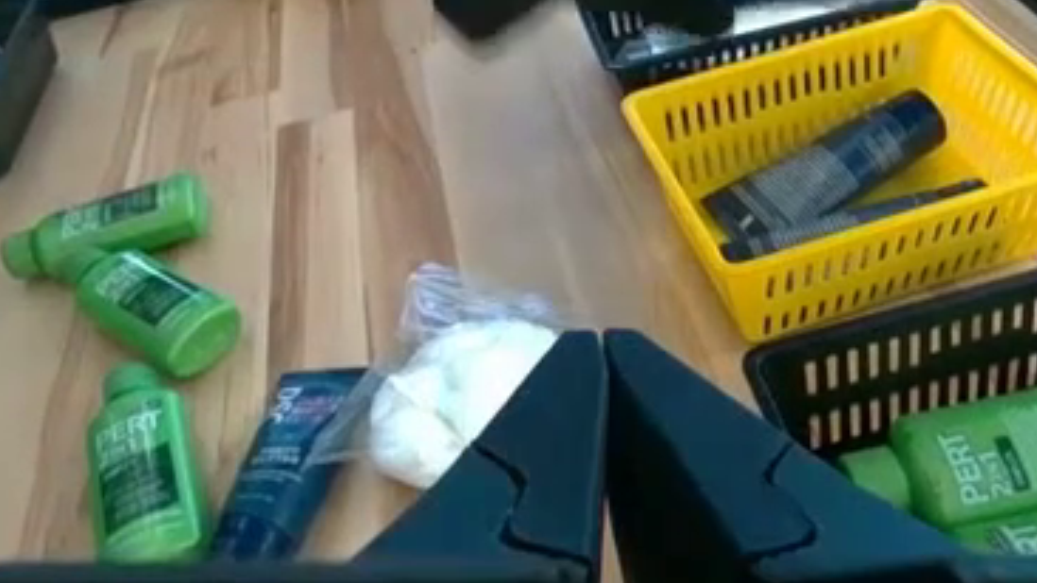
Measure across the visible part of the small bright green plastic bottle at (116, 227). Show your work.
Actual span ≈ 10.3 cm
Opposite edges: (3, 263), (208, 198)
Span in the image = √((208 - 3)² + (263 - 198)²) = 215 px
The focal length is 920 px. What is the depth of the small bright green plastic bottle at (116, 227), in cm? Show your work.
Distance from the camera = focal length · actual span / span in the image = 920 · 10.3 / 215 = 44.1 cm
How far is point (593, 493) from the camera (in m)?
0.066
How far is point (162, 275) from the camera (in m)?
0.410
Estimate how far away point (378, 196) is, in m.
0.458
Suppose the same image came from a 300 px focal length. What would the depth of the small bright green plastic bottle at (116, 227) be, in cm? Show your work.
Distance from the camera = focal length · actual span / span in the image = 300 · 10.3 / 215 = 14.4 cm
